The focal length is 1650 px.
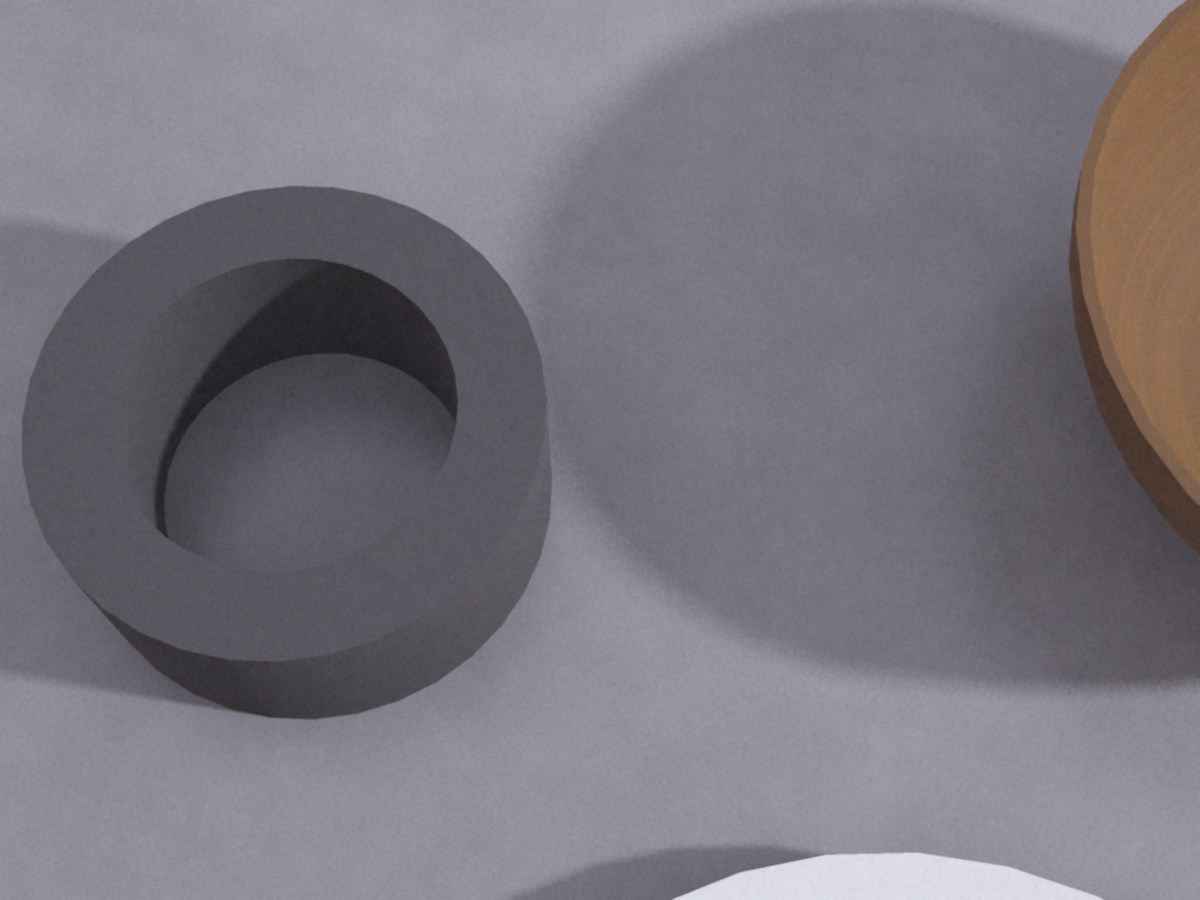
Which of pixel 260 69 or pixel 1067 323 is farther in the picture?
pixel 260 69

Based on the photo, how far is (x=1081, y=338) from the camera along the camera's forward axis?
1.176ft

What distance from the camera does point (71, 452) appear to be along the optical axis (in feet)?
1.174

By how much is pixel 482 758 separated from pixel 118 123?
0.203 metres

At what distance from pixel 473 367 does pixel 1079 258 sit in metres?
0.133

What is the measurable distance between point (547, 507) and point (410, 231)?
0.072 metres

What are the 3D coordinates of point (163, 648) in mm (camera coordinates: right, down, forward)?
(-92, 42, 347)

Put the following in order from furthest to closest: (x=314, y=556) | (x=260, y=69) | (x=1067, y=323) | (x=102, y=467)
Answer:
(x=260, y=69) > (x=1067, y=323) > (x=314, y=556) > (x=102, y=467)

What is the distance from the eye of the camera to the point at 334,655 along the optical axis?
1.120ft

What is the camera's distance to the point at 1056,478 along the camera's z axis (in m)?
0.408

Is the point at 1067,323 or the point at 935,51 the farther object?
the point at 935,51

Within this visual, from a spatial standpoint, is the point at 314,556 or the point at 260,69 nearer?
the point at 314,556

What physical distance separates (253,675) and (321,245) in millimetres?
100

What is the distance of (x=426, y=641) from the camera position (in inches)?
14.10

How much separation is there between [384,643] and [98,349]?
95 millimetres

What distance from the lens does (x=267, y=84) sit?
0.454 meters

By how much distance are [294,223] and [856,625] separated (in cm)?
16.2

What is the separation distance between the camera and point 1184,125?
407 mm

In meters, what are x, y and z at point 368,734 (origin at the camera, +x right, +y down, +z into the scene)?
(-0.054, 0.066, 0.382)

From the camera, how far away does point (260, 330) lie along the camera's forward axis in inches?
15.90

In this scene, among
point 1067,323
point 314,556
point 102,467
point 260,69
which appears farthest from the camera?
point 260,69

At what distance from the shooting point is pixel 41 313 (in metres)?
0.426

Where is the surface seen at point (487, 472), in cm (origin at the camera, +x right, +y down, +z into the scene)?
(-2.4, 0.5, 35.6)
